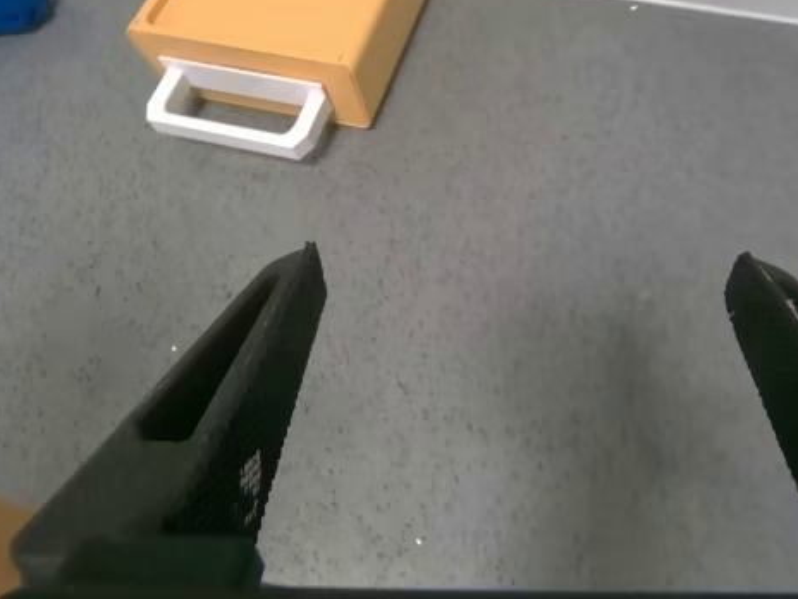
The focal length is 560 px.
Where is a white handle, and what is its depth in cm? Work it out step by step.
Pixel: (186, 74)
Edge pixels: (231, 145), (246, 70)
Span in pixels = sqrt((246 - 231)**2 + (145 - 70)**2) = 76 px
True span ~ 6.4 cm
Depth = focal length * true span / span in pixels = 560 * 6.4 / 76 = 47.2 cm
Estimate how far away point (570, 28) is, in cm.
52.3
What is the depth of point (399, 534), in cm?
35.5
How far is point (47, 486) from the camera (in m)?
0.382
